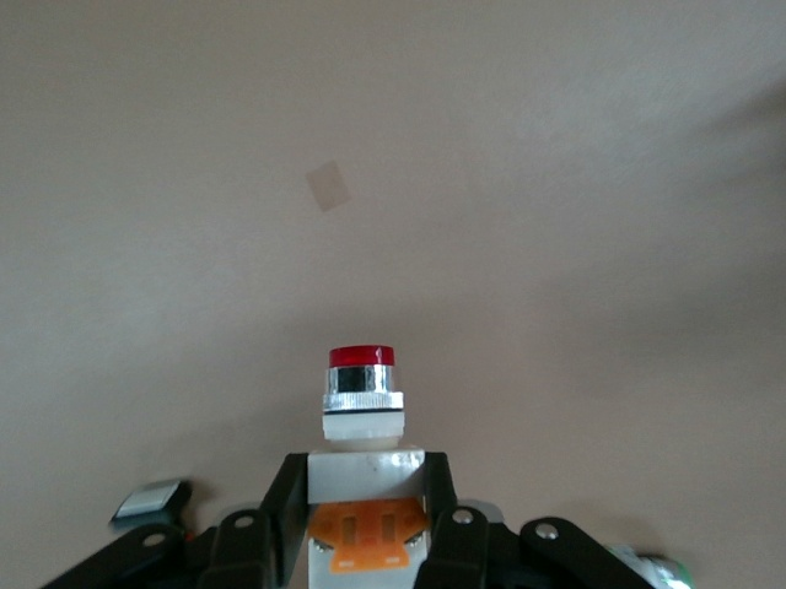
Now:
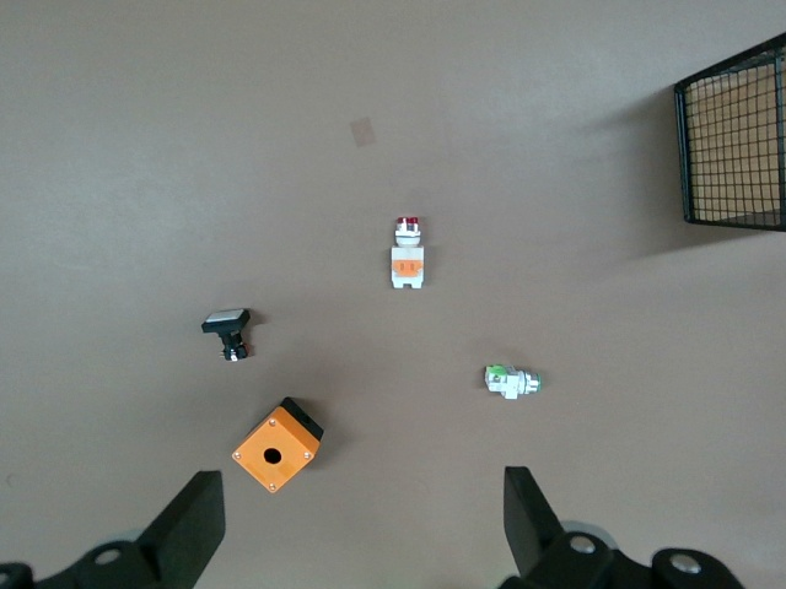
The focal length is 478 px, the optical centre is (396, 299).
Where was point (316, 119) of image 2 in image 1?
[251, 176]
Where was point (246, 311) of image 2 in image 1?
[183, 484]
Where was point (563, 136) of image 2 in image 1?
[676, 147]
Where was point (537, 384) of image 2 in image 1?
[684, 586]
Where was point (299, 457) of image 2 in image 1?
out of view
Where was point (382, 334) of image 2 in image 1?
hidden
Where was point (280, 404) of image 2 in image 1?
out of view
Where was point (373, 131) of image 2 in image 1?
[345, 183]
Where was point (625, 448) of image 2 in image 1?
out of view
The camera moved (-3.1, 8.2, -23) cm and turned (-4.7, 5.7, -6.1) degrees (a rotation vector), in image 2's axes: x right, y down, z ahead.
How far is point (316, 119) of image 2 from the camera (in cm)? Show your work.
Match in image 1: (251, 176)
Lens distortion: small
With the camera's turn undone = (251, 176) rotated by (4.7, -5.7, 6.1) degrees = (210, 110)
Shift in x = 210 - 316 = -106 px
Pixels from centre = 210 - 396 = -186 px
Depth = (focal length * move right - pixels from centre * move ahead) / shift = (478 * (-3.1) - (-186) * (-23)) / (-106) = (-1481.8 - 4278) / (-106) = -5759.8 / (-106) = 54.3 cm
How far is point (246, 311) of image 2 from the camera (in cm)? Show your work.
Match in image 1: (183, 484)
Lens distortion: small
With the camera's turn undone = (183, 484) rotated by (4.7, -5.7, 6.1) degrees = (113, 422)
Shift in x = 113 - 246 = -133 px
Pixels from centre = 113 - 396 = -283 px
Depth = (focal length * move right - pixels from centre * move ahead) / shift = (478 * (-3.1) - (-283) * (-23)) / (-133) = (-1481.8 - 6509) / (-133) = -7990.8 / (-133) = 60.1 cm
